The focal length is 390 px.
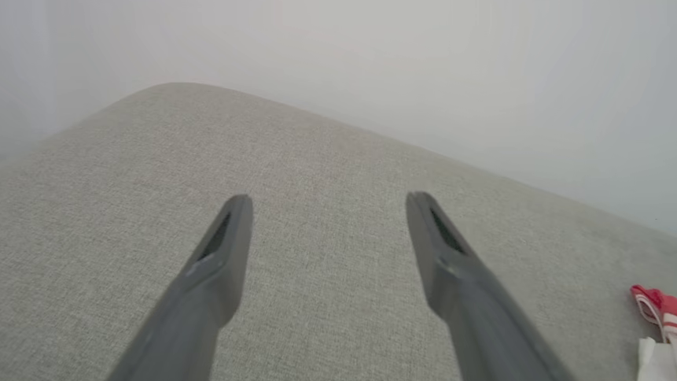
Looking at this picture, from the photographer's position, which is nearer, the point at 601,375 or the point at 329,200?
the point at 601,375

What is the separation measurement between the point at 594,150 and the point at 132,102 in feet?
2.29

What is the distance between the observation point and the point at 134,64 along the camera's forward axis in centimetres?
65.6

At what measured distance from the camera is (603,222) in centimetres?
40.3

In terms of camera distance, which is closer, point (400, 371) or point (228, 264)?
point (228, 264)

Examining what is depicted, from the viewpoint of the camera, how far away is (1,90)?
642 millimetres

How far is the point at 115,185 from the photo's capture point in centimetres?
29.6

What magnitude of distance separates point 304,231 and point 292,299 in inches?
2.39

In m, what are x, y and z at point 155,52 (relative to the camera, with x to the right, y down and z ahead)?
(-0.316, -0.238, 0.638)

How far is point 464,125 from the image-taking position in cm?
65.0

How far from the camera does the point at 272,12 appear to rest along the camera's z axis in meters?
0.58

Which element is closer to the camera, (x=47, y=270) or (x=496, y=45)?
(x=47, y=270)

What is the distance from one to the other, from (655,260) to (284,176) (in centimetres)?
35.5

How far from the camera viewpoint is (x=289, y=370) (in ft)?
0.75

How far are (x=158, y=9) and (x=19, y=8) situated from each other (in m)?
0.24

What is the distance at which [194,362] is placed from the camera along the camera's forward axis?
0.222 ft

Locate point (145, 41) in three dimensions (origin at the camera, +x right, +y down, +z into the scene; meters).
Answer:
(-0.330, -0.254, 0.629)

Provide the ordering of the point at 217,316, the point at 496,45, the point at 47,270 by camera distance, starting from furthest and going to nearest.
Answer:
the point at 496,45 → the point at 47,270 → the point at 217,316

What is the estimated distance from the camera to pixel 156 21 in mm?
607

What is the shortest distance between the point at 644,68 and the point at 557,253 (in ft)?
1.38

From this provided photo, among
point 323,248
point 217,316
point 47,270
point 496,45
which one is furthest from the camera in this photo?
point 496,45

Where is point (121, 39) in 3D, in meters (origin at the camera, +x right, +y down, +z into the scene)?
(-0.375, -0.259, 0.634)

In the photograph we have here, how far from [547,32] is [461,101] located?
15.7 cm
